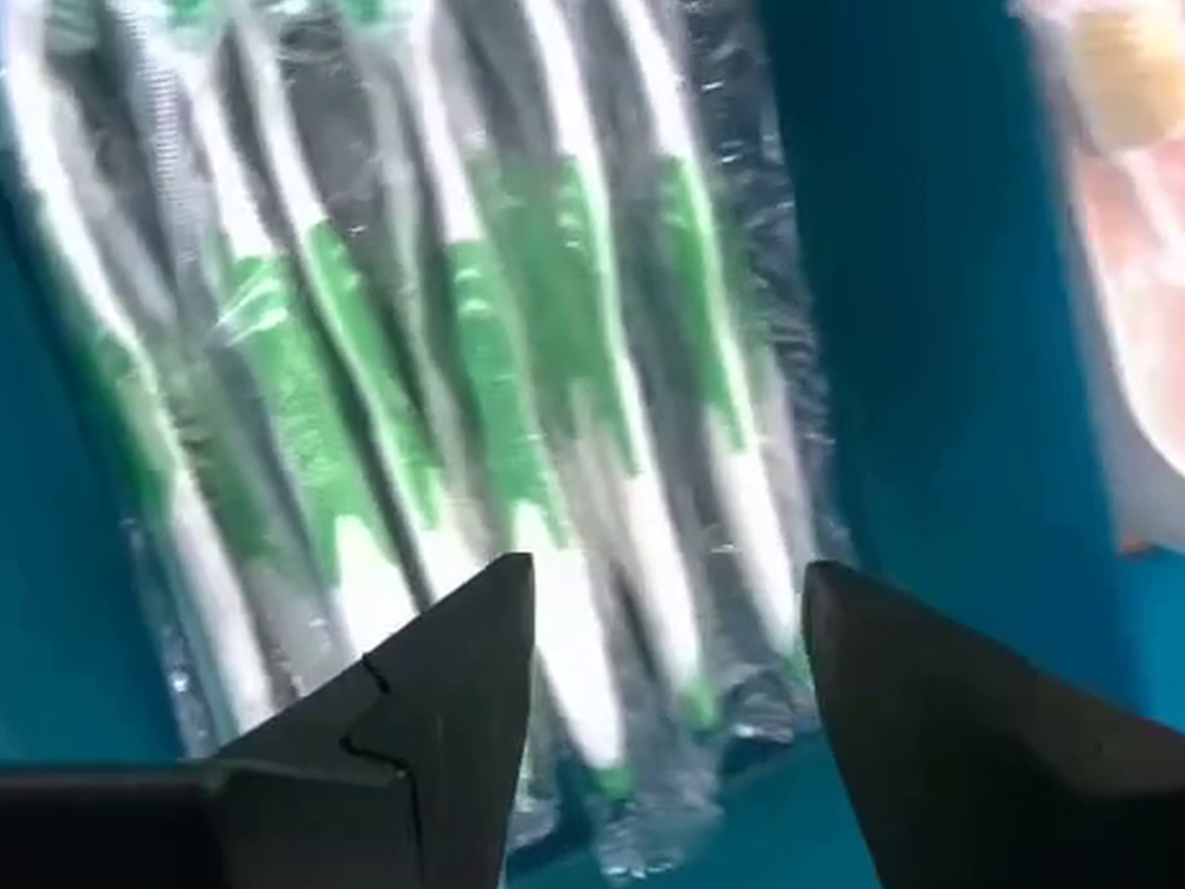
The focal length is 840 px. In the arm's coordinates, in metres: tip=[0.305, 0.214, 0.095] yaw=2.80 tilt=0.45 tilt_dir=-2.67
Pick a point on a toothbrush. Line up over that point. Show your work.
Toothbrush: pixel (523, 481)
Spot straight below the gripper: (562, 540)
Offset right in the picture: about -0.008 m
Offset up in the picture: about 0.012 m
Picture right, in the arm's axes = (cos(yaw), sin(yaw)) = (cos(2.80), sin(2.80)) = (-0.942, 0.335)
Picture up, in the arm's axes = (-sin(yaw), cos(yaw)) = (-0.335, -0.942)
Move = offset right * picture right + offset up * picture up = -0.008 * (-0.942, 0.335) + 0.012 * (-0.335, -0.942) = (0.004, -0.014) m
Goal = tip + move = (0.305, 0.214) + (0.004, -0.014) = (0.309, 0.200) m
Length of the move = sqrt(0.004^2 + (-0.014)^2) = 0.015 m
Lined up before the move (within 0.02 m)? 0.015 < 0.02, so yes
